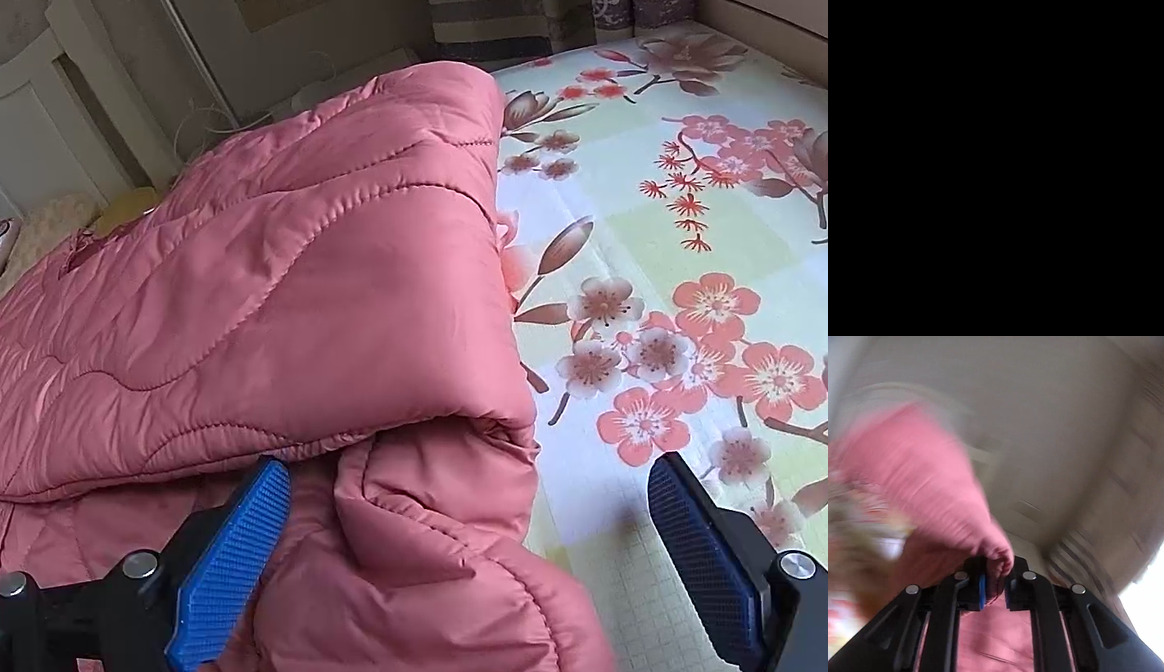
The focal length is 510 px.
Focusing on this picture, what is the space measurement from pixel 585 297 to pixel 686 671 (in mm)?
124

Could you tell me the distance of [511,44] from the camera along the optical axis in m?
0.607

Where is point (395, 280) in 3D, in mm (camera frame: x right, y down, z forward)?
(-4, -13, 118)

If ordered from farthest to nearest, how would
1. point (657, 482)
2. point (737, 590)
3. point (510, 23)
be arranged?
point (510, 23), point (657, 482), point (737, 590)

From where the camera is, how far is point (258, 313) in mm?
137

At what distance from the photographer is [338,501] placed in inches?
4.30

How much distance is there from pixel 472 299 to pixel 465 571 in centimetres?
5.9

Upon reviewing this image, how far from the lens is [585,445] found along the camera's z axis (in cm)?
13.7

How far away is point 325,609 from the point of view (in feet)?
0.333

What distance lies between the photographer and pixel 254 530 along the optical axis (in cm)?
9.8

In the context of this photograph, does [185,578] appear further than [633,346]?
No

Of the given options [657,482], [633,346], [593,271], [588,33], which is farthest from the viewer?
[588,33]

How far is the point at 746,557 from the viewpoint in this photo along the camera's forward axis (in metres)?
0.066

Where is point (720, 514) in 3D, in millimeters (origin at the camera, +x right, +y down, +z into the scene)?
(57, 34, 78)

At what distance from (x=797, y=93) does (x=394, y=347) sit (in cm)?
27.3

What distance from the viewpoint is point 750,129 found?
195 millimetres

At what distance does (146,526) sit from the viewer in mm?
146

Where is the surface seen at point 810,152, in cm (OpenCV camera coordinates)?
(18.3, -8.7, 17.2)

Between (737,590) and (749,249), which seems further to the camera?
(749,249)

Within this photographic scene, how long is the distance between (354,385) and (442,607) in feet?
0.163

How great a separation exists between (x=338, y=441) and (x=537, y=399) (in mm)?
68

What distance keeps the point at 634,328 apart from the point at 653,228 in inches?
1.97

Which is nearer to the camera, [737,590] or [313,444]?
[737,590]
